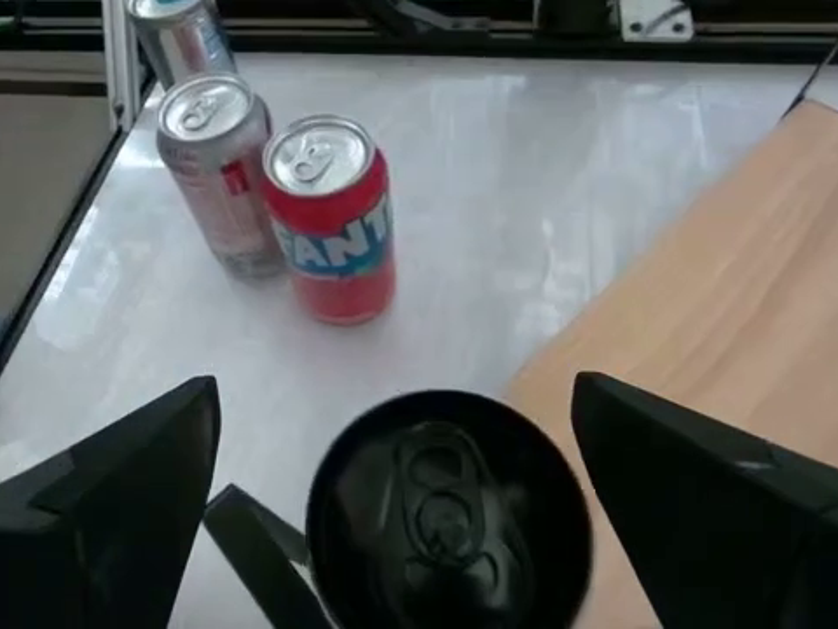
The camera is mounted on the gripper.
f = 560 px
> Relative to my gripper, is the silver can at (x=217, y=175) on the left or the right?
left
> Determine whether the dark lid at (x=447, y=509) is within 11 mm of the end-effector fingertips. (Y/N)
N
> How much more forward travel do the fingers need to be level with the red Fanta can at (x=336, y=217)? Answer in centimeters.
16.9
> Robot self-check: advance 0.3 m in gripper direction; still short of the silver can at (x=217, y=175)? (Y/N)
N
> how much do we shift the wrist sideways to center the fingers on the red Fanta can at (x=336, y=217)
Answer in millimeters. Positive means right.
-13
